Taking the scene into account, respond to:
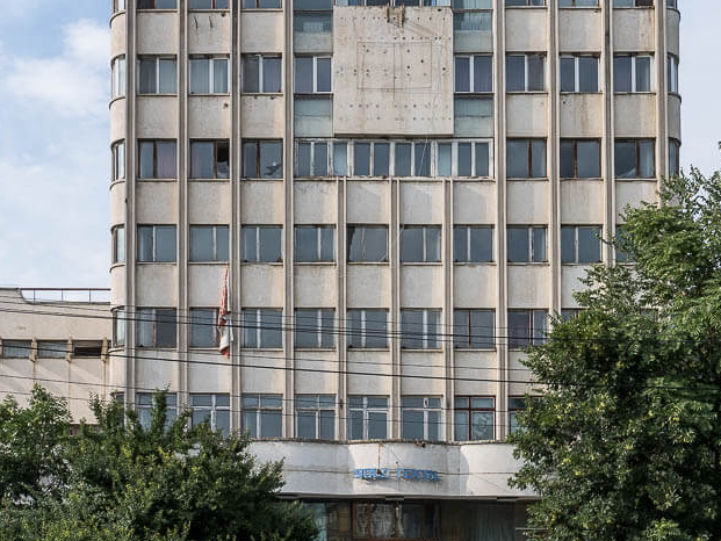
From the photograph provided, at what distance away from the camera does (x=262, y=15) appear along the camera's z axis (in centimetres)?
4891

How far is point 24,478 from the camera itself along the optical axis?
3270cm

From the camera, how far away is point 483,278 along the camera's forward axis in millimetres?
47316

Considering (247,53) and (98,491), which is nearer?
(98,491)

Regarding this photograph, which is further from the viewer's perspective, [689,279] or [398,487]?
[398,487]

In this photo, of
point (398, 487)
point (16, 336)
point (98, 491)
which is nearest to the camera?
point (98, 491)

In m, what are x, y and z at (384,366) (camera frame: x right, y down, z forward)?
(0.85, 3.33, 46.89)

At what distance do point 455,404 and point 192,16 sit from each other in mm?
16833

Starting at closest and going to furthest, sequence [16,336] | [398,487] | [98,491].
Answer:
[98,491] < [398,487] < [16,336]

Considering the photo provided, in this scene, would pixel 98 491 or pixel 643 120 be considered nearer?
pixel 98 491

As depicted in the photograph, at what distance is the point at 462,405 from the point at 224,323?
28.6 ft

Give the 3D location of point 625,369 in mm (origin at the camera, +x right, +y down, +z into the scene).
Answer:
(6181, 2319, 31253)

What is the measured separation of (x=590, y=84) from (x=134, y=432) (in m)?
24.9

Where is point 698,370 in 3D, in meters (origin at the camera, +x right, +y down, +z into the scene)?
(8.08, 2.40, 31.91)

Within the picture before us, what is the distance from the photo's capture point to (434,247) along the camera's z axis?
47767mm

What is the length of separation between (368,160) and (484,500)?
41.6 feet

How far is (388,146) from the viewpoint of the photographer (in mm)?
48348

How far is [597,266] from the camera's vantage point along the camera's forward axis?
34708 millimetres

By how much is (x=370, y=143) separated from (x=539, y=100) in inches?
246

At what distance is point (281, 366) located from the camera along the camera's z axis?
47.0m

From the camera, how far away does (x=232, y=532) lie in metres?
29.1

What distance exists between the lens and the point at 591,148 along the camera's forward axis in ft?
158

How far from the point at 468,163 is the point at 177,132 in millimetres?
10455
